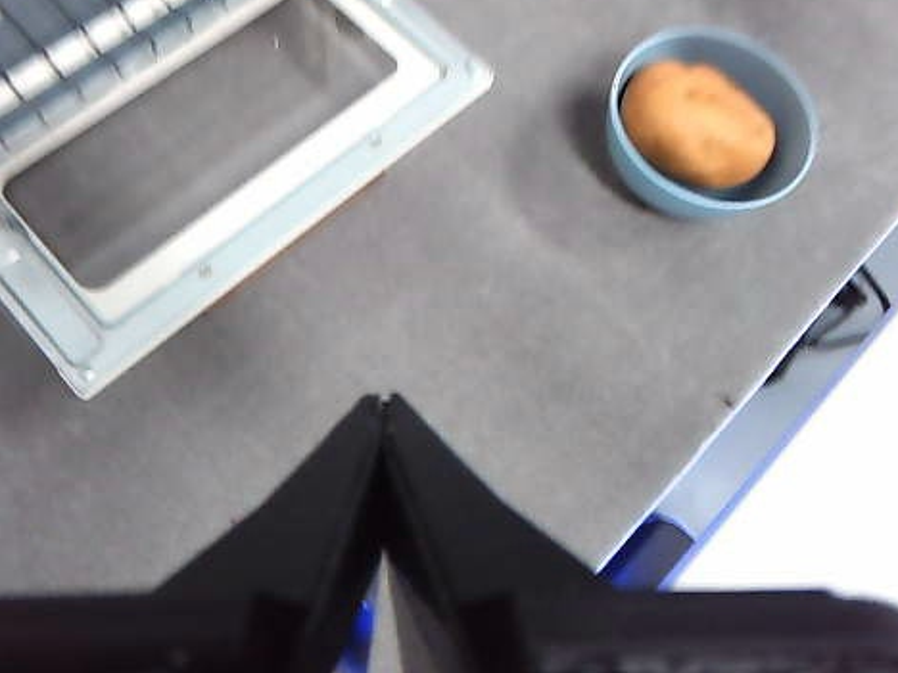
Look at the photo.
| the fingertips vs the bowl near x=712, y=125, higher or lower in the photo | lower |
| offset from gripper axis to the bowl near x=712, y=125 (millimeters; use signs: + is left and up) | [-190, -39] |
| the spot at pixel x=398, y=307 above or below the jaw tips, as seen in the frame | above |
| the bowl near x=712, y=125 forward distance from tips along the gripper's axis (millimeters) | 393 |
